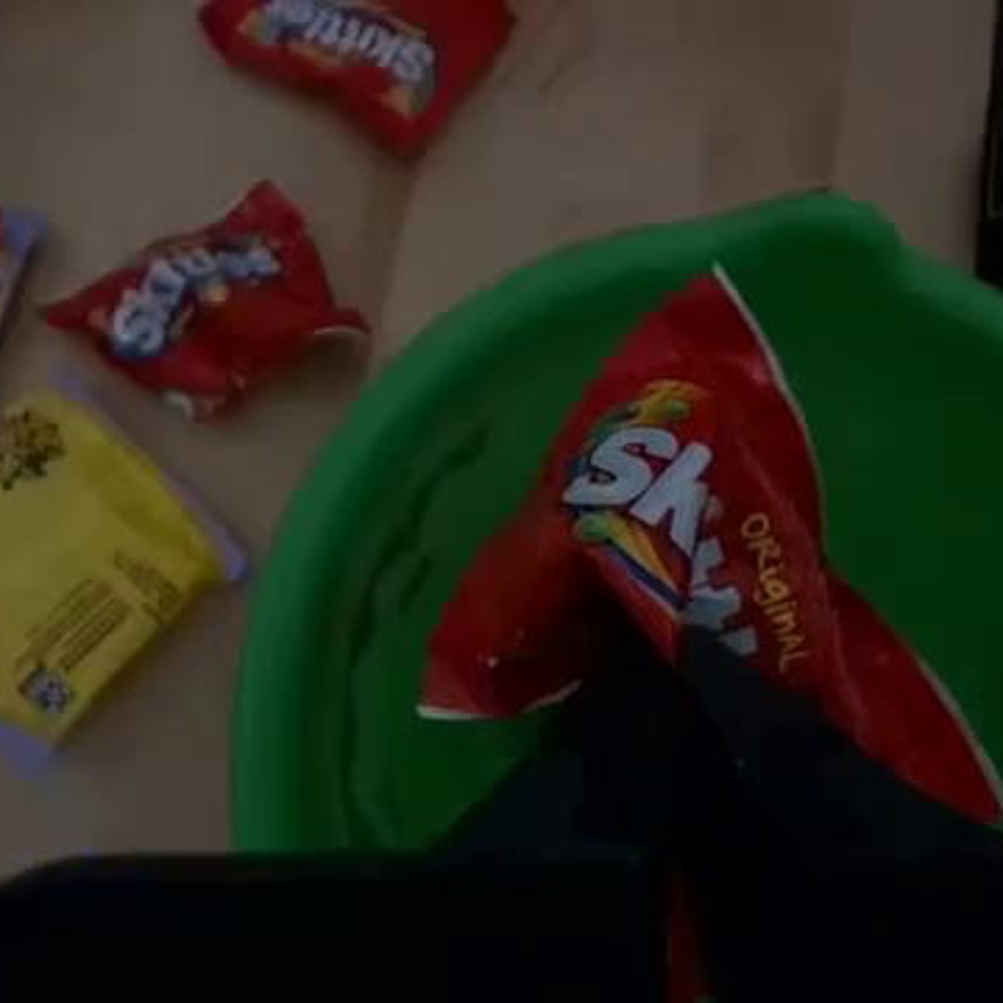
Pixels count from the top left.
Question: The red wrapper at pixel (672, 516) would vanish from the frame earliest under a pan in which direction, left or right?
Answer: Left

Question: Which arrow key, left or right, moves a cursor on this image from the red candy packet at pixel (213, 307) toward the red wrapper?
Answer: Right

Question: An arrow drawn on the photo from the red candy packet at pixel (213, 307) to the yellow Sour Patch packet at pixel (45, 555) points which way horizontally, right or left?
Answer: Left

